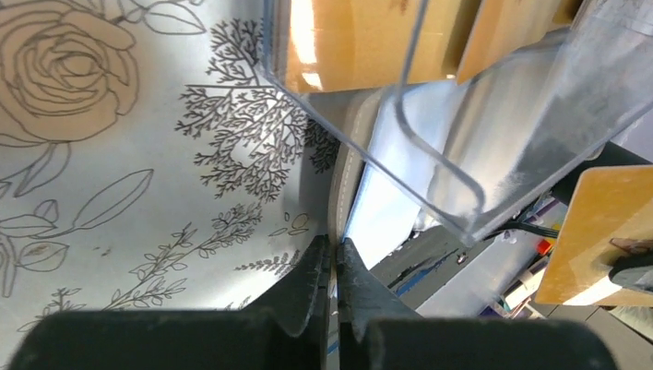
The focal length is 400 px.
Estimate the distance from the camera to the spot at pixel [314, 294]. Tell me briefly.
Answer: Depth: 0.088 metres.
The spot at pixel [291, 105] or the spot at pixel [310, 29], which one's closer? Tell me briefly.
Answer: The spot at pixel [310, 29], I think.
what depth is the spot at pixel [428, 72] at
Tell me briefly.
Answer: The depth is 0.116 metres.
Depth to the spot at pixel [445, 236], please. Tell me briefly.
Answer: 0.267 metres.
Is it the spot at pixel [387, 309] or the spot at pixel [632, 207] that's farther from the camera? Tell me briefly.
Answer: The spot at pixel [632, 207], it's more distant.
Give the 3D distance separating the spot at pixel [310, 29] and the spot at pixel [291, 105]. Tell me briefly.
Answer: Straight line: 0.030 metres.
